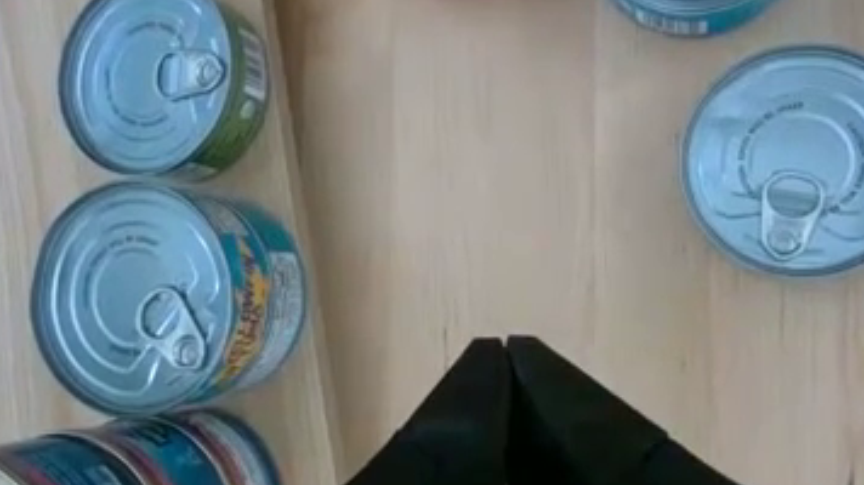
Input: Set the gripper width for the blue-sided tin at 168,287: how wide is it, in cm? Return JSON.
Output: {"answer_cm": 10.1}
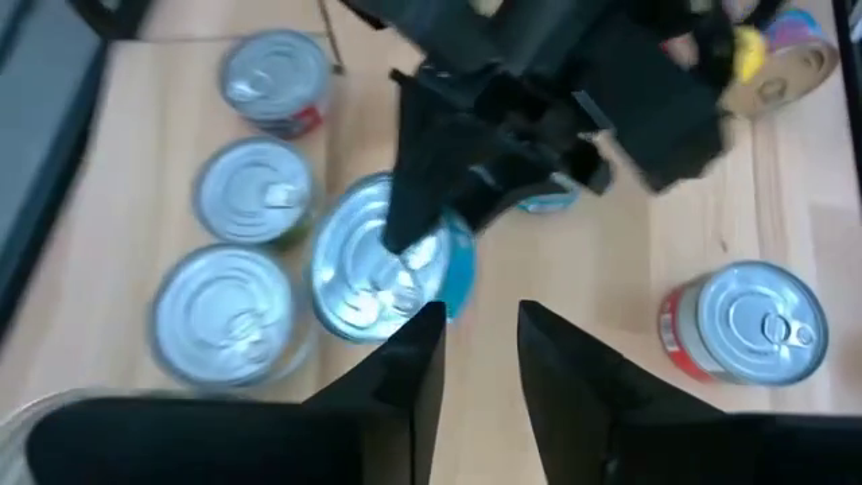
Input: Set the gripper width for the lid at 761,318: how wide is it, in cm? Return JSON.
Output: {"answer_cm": 8.3}
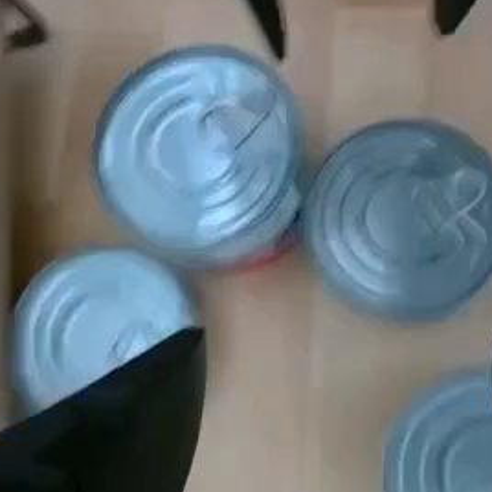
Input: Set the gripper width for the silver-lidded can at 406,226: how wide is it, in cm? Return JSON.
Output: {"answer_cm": 8.5}
